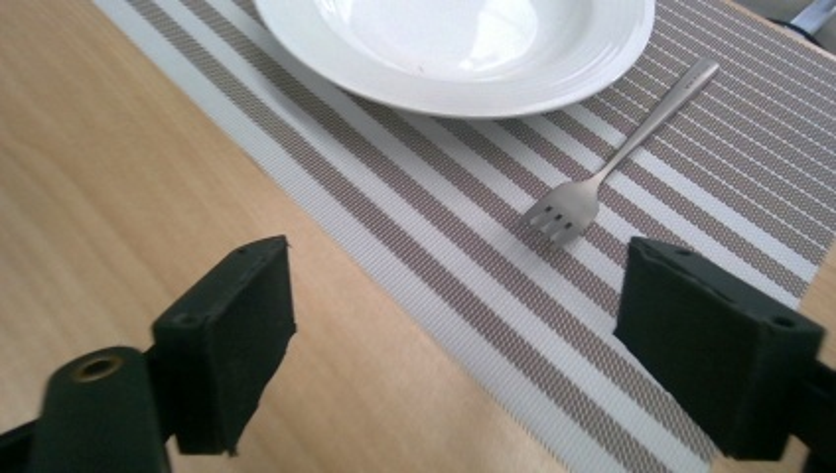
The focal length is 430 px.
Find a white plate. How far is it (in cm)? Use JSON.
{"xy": [448, 58], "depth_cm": 23.4}
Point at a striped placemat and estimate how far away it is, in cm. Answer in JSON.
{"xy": [417, 184], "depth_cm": 20.4}
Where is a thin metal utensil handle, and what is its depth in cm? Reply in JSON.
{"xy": [700, 73], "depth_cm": 24.2}
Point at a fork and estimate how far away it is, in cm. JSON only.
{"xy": [560, 213], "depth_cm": 20.0}
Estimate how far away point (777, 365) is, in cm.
6.4
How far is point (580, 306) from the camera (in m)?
0.183
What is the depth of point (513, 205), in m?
0.203
